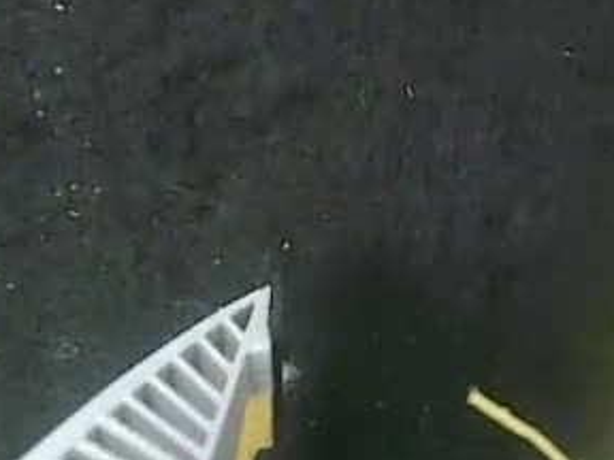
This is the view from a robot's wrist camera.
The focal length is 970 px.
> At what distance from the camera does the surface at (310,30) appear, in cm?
15.0cm
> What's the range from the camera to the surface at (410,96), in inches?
5.9in
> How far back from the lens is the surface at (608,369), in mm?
144mm
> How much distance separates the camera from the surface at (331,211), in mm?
147mm
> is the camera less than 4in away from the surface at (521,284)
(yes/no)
no
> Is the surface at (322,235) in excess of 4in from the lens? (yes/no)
yes
